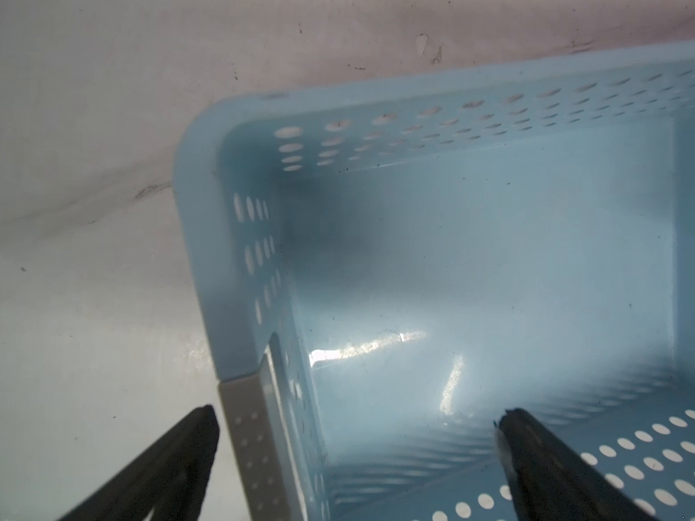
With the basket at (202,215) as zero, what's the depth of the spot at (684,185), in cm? The difference in camera distance, the spot at (684,185) minus the basket at (202,215), is 11.9 centimeters.
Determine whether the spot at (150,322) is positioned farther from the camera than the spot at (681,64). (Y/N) Y
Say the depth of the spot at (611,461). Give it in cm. The spot at (611,461) has a depth from the camera of 17.9 centimeters.
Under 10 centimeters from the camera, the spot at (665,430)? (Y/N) N
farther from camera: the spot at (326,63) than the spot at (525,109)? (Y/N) Y
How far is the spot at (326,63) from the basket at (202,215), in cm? The basket at (202,215) lies at a distance from the spot at (326,63) of about 11.5 centimeters.
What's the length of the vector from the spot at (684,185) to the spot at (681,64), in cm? The distance separating the spot at (684,185) and the spot at (681,64) is roughly 15.6 centimeters.
